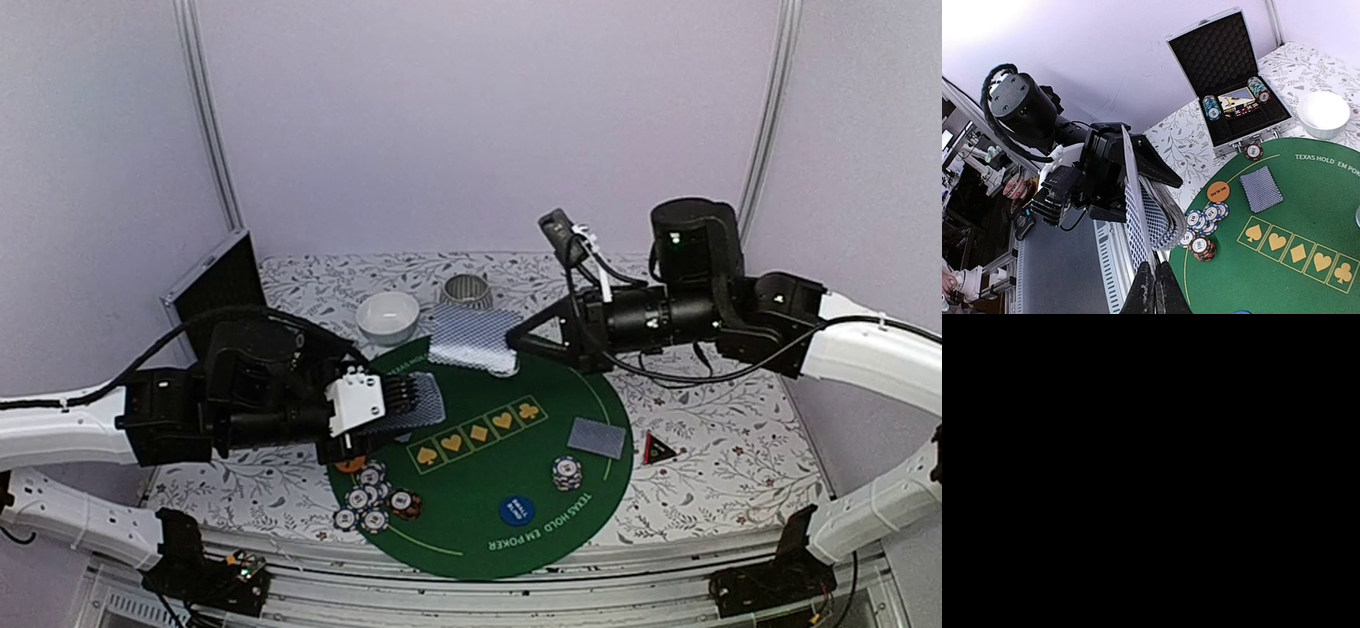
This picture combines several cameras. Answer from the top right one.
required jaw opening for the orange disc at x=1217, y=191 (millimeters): 48
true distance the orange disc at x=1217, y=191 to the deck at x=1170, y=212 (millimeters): 294
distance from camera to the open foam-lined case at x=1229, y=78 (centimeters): 58.5
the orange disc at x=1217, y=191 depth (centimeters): 44.1
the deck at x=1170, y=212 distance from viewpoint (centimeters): 17.5
